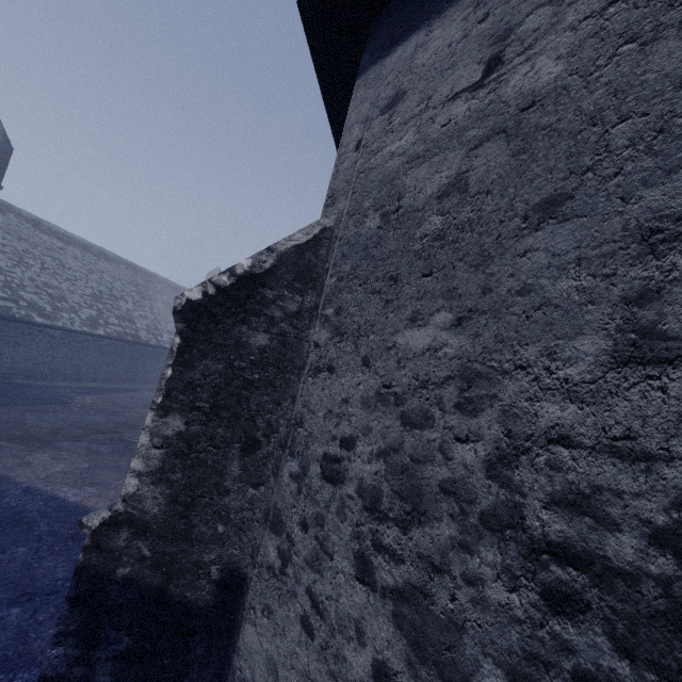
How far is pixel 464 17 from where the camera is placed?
2.41 m

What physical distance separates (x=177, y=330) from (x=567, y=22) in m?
3.15

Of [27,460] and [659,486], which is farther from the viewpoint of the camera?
[27,460]

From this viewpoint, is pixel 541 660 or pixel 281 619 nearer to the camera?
pixel 541 660

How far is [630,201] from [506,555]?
150 centimetres

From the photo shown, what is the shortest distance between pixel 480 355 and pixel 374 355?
73 centimetres

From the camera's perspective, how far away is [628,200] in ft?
4.48

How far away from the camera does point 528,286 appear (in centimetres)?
159

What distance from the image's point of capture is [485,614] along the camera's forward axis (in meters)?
1.38

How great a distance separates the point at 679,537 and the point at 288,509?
2.17m

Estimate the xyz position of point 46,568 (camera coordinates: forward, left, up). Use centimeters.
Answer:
(505, 437, -337)

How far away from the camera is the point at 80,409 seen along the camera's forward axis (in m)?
13.9

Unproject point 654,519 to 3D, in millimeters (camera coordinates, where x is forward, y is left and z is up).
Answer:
(1090, -1003, -570)

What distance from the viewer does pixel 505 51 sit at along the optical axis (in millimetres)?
2043

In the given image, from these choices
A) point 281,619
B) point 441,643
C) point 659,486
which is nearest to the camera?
point 659,486

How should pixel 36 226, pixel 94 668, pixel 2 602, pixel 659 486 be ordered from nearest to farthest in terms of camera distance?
pixel 659 486
pixel 94 668
pixel 2 602
pixel 36 226

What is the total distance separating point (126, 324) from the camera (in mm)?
22938

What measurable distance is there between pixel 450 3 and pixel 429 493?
11.3 ft

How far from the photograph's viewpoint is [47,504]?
22.0 feet

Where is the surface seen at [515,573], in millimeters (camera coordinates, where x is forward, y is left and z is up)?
(1342, -686, -916)

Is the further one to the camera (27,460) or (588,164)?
(27,460)

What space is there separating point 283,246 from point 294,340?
2.71ft

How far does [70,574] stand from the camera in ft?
16.6
